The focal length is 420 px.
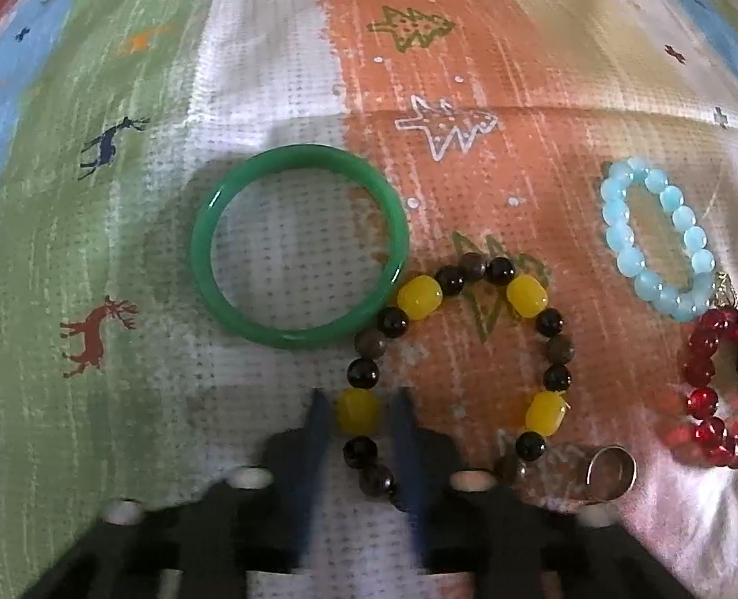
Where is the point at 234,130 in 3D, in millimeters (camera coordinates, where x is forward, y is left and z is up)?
(148, 53, 67)

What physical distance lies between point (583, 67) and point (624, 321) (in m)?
0.14

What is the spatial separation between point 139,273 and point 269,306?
0.05 m

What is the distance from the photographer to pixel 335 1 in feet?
0.59

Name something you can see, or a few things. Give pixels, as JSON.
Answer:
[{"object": "silver ring", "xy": [611, 472]}, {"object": "yellow-and-dark bead bracelet", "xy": [547, 330]}, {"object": "green bangle", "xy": [217, 290]}]

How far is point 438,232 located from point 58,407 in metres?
0.15

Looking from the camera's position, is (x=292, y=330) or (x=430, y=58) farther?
(x=430, y=58)

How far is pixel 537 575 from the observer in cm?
5.2

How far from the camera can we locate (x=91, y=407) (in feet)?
0.37

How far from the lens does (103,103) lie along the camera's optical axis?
0.15 meters

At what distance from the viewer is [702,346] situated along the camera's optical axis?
12.9 centimetres

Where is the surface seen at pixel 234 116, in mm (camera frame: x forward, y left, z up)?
(151, 54, 75)

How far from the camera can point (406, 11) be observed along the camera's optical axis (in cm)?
17.8

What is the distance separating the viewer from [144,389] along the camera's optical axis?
116mm

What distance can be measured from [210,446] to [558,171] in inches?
6.38

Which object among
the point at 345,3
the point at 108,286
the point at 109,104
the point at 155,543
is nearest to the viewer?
the point at 155,543

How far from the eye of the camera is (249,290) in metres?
0.13

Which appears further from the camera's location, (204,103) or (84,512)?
(204,103)
